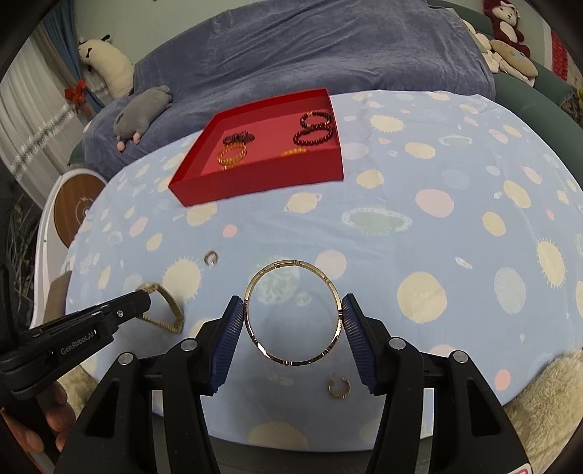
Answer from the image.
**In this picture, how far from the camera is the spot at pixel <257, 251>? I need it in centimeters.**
approx. 23.7 centimeters

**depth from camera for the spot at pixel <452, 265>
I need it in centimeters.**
approx. 17.3 centimeters

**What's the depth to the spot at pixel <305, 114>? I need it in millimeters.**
approx. 386 millimeters

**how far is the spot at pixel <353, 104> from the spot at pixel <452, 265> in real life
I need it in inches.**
approx. 15.0 inches

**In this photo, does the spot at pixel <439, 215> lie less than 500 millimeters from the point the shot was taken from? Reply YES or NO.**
YES

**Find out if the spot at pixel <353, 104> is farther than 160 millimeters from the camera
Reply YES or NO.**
YES

